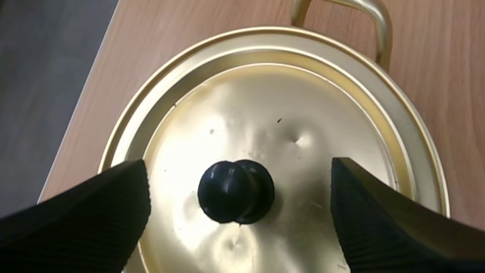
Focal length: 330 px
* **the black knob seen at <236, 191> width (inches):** 0.9
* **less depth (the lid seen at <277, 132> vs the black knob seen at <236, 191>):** black knob
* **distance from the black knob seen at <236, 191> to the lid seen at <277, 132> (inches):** 1.6
